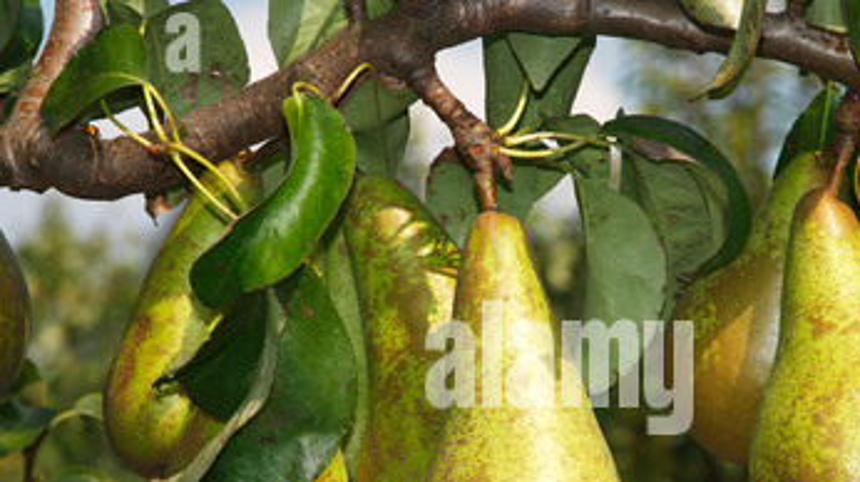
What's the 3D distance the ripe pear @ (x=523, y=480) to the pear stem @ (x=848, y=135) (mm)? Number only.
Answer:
152
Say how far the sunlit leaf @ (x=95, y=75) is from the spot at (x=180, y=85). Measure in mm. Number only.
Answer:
77
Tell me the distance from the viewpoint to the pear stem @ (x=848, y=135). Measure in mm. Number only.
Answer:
583
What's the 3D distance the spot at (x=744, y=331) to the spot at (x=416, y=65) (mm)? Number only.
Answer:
123
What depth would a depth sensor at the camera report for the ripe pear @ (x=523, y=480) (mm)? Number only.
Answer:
514
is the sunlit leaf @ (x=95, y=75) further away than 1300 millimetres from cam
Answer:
Nope.
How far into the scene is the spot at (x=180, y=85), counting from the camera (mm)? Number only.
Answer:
628
